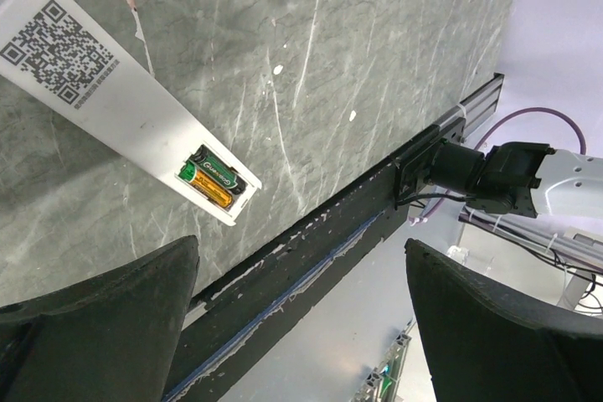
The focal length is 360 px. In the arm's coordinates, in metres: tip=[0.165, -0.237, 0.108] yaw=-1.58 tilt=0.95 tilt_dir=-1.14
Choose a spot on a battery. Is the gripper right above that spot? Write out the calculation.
Battery: at (205, 159)
Spot straight below the gripper: (187, 187)
Error right in the picture: about 0.014 m
Error up in the picture: about 0.011 m
Picture right, in the arm's axes = (cos(yaw), sin(yaw)) = (cos(-1.58), sin(-1.58)) = (-0.009, -1.000)
Picture up, in the arm's axes = (-sin(yaw), cos(yaw)) = (1.000, -0.009)
Move = error right * picture right + error up * picture up = 0.014 * (-0.009, -1.000) + 0.011 * (1.000, -0.009) = (0.011, -0.014) m
Target = tip + move = (0.165, -0.237) + (0.011, -0.014) = (0.176, -0.251) m
Distance to move = sqrt(0.011^2 + (-0.014)^2) = 0.018 m
Lined up (within 0.02 m)? 0.018 < 0.02, so yes
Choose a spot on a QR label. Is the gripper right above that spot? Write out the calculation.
QR label: at (55, 52)
Spot straight below the gripper: (187, 187)
Error right in the picture: about -0.042 m
Error up in the picture: about 0.073 m
Picture right, in the arm's axes = (cos(yaw), sin(yaw)) = (cos(-1.58), sin(-1.58)) = (-0.009, -1.000)
Picture up, in the arm's axes = (-sin(yaw), cos(yaw)) = (1.000, -0.009)
Move = error right * picture right + error up * picture up = -0.042 * (-0.009, -1.000) + 0.073 * (1.000, -0.009) = (0.073, 0.041) m
Target = tip + move = (0.165, -0.237) + (0.073, 0.041) = (0.238, -0.196) m
Distance to move = sqrt(0.073^2 + 0.041^2) = 0.084 m
Lined up (within 0.02 m)? 0.084 >= 0.02, so no
